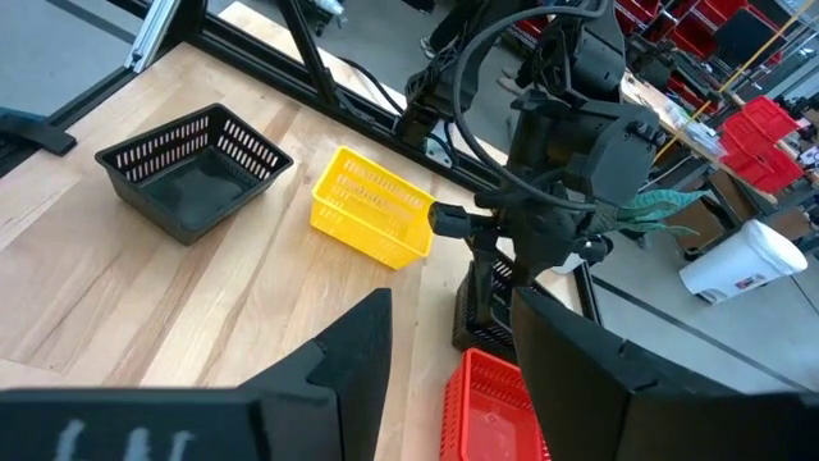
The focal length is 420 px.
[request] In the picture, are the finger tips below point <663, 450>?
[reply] no
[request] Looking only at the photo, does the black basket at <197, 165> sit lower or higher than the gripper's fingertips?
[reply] higher
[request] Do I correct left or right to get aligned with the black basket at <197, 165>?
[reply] left
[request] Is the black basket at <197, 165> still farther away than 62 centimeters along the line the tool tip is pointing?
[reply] no
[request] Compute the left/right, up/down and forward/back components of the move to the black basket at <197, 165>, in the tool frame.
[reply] left 25.3 centimeters / down 3.7 centimeters / forward 37.0 centimeters
